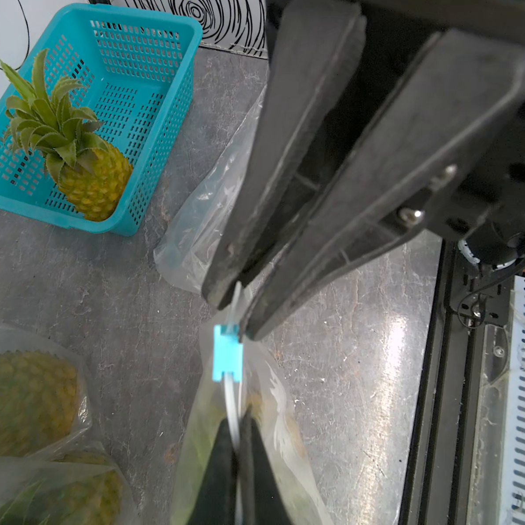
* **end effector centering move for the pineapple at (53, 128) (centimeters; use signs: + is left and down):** [19.9, -6.7]
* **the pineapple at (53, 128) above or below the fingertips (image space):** above
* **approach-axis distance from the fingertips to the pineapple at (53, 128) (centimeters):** 28.5
